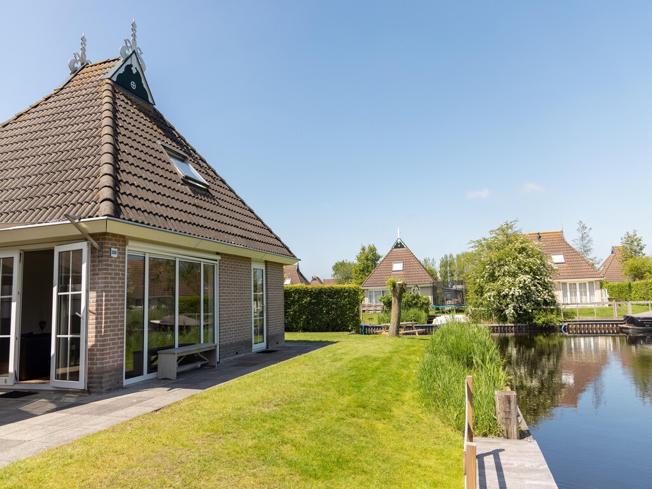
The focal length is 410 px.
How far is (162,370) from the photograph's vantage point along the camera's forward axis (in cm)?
826

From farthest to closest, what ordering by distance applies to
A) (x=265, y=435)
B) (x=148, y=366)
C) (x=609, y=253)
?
(x=609, y=253) → (x=148, y=366) → (x=265, y=435)

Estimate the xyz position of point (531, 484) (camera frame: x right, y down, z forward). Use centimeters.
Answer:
(234, 274, 471)

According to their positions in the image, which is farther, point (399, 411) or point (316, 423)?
point (399, 411)

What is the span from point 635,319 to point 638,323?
15.8 inches

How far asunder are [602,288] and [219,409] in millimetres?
46979

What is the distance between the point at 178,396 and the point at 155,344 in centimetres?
187

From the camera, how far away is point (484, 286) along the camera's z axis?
1182 inches

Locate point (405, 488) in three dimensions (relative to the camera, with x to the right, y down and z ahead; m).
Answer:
(0.85, 2.60, 4.38)

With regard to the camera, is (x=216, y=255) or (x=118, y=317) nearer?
(x=118, y=317)

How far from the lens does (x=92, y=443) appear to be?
15.2 ft

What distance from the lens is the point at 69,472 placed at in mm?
3924

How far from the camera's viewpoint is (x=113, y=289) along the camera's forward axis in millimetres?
7199

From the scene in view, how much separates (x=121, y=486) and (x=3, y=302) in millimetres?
5874

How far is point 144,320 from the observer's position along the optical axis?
26.1 feet

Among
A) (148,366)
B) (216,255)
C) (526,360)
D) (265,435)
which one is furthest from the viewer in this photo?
(526,360)

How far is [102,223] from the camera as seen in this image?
6.75 meters

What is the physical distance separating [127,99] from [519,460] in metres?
12.0

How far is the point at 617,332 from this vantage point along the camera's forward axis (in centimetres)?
2448

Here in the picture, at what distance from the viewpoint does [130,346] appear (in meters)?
7.65

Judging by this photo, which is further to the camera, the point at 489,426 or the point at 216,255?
the point at 216,255

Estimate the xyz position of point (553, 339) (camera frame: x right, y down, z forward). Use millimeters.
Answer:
(12509, 5196, 22656)

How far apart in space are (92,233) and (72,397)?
2.79 meters
